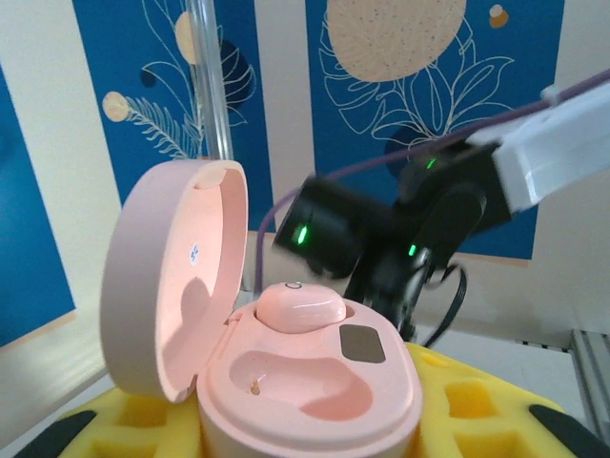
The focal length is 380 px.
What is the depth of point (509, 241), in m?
0.668
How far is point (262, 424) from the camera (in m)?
0.052
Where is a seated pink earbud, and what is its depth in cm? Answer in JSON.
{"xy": [300, 307], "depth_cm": 8.3}
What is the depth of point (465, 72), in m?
0.622
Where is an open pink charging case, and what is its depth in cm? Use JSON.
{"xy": [315, 425], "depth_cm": 5.4}
